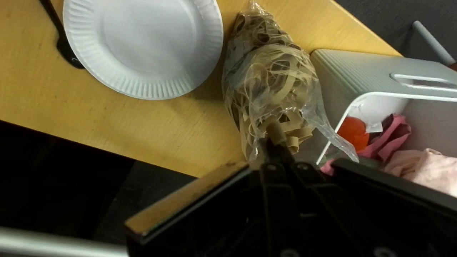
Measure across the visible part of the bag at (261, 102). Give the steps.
True span ≈ 12.3 cm
Opposite edges: (231, 117), (317, 75)
Span in pixels = sqrt((317 - 231)^2 + (117 - 75)^2) = 96 px
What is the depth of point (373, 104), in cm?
55.7
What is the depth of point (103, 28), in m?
0.384
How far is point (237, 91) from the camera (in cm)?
32.7
